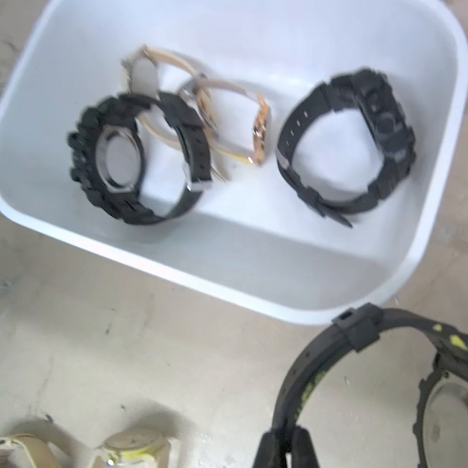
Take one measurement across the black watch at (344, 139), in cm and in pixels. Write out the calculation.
Real size ≈ 7.7 cm
Edge pixels: (308, 96), (390, 194)
Size in pixels = √((390 - 308)² + (194 - 96)²) = 128 px
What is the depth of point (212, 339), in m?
0.21
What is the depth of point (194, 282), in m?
0.15
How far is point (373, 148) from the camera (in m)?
0.22
